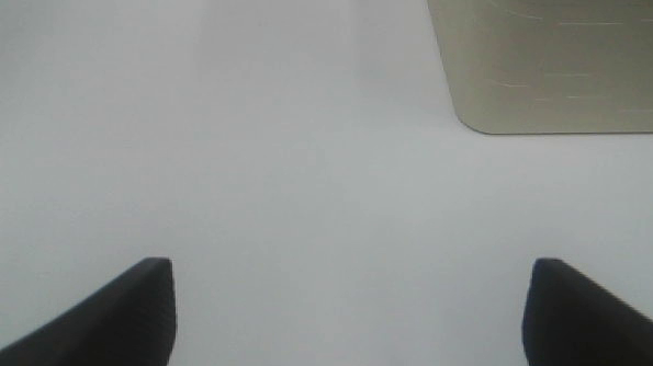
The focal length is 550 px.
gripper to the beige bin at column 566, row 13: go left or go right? right
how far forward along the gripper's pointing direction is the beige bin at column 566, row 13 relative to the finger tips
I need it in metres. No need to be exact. 0.29
